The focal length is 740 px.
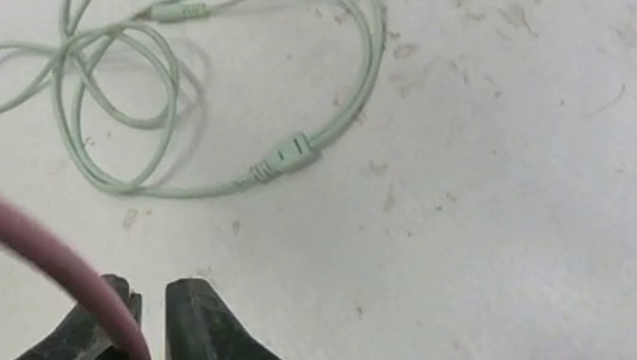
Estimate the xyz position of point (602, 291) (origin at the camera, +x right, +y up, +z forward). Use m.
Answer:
(0.093, -0.038, 0.272)

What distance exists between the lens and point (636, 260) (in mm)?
272

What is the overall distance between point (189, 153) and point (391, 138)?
4.04 inches

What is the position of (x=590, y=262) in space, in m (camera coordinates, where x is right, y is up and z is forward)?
(0.091, -0.029, 0.277)

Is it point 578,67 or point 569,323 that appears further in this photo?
point 578,67

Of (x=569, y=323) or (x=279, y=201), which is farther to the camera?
(x=279, y=201)

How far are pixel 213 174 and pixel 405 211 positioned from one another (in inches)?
3.82

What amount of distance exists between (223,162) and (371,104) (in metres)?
0.075

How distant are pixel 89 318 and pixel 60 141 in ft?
1.061

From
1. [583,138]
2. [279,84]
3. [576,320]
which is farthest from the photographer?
[279,84]

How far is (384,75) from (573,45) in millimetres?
74

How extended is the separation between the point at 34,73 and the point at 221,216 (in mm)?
182

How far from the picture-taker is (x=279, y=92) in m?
0.357

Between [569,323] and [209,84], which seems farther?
[209,84]

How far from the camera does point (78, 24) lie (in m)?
0.439

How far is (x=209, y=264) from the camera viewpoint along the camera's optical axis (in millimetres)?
336

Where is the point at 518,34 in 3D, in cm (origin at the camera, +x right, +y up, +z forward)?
(7.8, 5.8, 32.1)

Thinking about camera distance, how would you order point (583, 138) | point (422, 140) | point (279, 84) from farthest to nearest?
point (279, 84) → point (422, 140) → point (583, 138)

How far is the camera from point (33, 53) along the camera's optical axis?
448 millimetres

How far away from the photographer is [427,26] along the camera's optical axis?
33.9cm

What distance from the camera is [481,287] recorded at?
0.287 metres

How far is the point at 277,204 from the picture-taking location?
1.097 feet

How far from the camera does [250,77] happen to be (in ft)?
1.208
